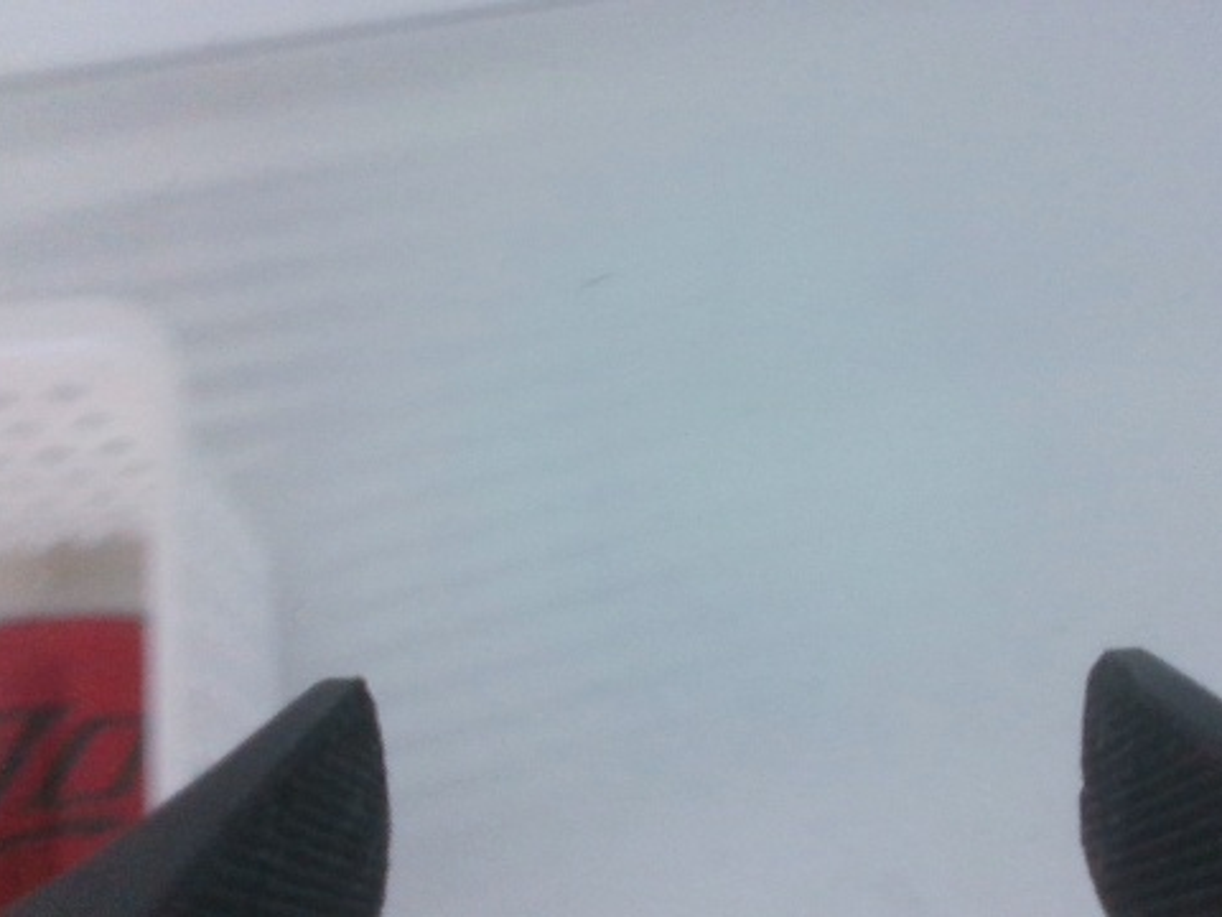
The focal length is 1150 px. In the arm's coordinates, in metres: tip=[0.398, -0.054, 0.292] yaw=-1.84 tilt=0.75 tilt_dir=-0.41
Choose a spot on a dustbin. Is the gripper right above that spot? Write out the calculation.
Dustbin: at (44, 436)
Going straight down, the gripper lands at: (628, 864)
Offset right in the picture ≈ -0.148 m
Offset up in the picture ≈ 0.098 m
Picture right, in the arm's axes = (cos(yaw), sin(yaw)) = (cos(-1.84), sin(-1.84)) = (-0.266, -0.964)
Picture up, in the arm's axes = (-sin(yaw), cos(yaw)) = (0.964, -0.266)
Move = offset right · picture right + offset up · picture up = -0.148 · (-0.266, -0.964) + 0.098 · (0.964, -0.266) = (0.134, 0.117) m
New position = tip + move = (0.398, -0.054) + (0.134, 0.117) = (0.532, 0.063) m
Length of the move = √(0.134² + 0.117²) = 0.178 m
Lined up (within 0.02 m)? 0.178 ≥ 0.02, so no
